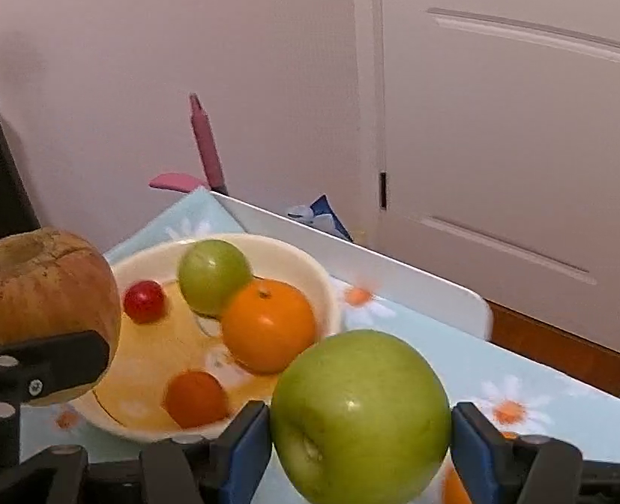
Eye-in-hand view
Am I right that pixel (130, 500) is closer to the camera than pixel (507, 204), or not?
Yep

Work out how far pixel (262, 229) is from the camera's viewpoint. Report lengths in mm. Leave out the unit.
464

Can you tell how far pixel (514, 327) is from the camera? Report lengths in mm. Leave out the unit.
1404

